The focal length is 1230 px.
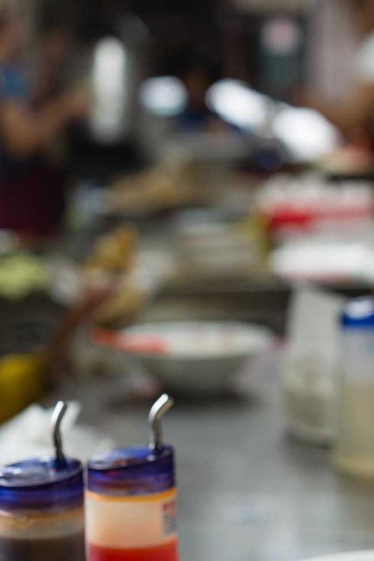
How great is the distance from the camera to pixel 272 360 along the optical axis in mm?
3288

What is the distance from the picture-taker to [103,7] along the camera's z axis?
848 cm

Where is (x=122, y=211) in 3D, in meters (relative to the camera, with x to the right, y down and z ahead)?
(-0.30, -0.31, 5.69)

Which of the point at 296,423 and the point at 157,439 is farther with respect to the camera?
the point at 296,423

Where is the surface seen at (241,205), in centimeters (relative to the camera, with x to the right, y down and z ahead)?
(27, -37, 611)

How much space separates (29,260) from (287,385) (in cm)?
221

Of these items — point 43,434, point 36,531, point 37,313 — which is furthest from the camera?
point 37,313

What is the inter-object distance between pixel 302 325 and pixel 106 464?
48.4 inches

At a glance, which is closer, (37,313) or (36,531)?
(36,531)

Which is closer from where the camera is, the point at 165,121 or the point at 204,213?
the point at 204,213

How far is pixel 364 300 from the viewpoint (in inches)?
89.9

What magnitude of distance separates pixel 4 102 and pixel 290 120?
212 centimetres

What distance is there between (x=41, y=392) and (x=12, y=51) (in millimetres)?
3714

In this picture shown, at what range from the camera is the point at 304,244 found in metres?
4.61

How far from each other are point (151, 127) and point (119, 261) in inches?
214

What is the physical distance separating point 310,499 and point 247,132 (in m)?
6.02

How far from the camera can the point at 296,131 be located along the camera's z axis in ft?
25.2

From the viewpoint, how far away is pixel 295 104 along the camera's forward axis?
727 centimetres

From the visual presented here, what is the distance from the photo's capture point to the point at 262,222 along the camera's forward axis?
16.6 feet

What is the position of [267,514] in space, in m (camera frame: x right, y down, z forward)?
(0.13, 0.37, 1.91)

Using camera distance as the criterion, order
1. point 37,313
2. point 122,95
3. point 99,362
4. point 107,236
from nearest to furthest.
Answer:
point 99,362, point 37,313, point 107,236, point 122,95

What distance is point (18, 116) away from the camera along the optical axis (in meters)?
6.34

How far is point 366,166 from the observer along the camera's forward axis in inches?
261
